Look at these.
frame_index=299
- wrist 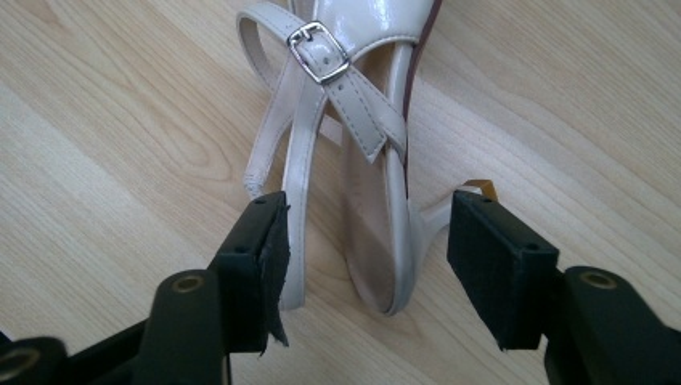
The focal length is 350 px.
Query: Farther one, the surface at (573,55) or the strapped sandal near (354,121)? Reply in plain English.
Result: The surface at (573,55) is further away.
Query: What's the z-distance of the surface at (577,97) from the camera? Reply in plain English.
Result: 179 mm, roughly.
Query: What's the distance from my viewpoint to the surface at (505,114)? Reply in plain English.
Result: Its depth is about 176 mm.
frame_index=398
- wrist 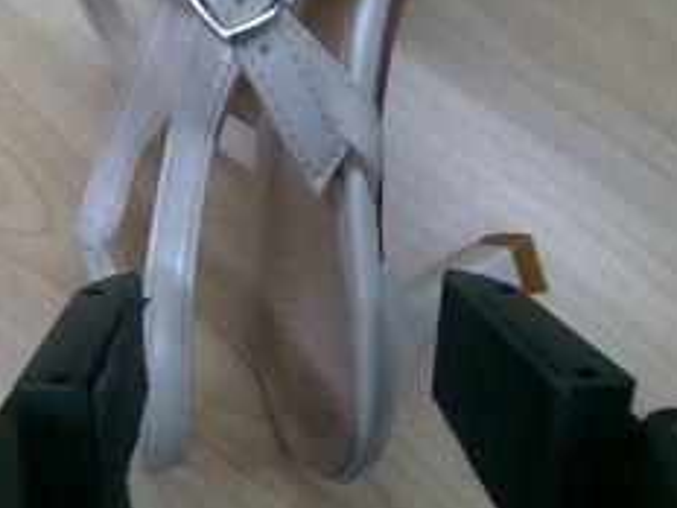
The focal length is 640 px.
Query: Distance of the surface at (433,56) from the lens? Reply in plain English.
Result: Approximately 184 mm.
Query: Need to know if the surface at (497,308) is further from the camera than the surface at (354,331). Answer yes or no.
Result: no
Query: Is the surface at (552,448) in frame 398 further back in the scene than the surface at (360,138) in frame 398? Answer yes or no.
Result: no
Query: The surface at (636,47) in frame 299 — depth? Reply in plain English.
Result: It's roughly 183 mm from the lens.
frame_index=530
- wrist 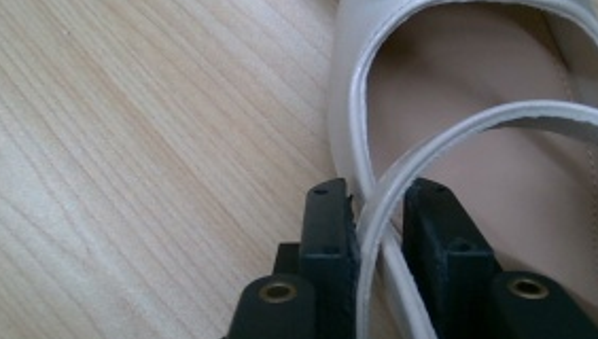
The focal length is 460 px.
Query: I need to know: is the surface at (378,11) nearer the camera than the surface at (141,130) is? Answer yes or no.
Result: yes
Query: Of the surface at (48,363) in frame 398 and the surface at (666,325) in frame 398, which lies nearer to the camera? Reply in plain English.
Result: I'd say the surface at (48,363) in frame 398.
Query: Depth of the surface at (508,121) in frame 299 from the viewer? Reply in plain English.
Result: The depth is 176 mm.
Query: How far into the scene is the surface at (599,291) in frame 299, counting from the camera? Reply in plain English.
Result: I'd say 63 mm.
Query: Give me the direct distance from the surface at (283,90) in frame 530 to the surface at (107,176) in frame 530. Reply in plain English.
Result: Estimated: 58 mm.
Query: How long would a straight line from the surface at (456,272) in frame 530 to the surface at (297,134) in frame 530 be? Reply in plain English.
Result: I get 78 mm.
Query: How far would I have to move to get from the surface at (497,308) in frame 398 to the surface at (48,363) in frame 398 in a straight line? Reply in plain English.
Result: Straight line: 60 mm.
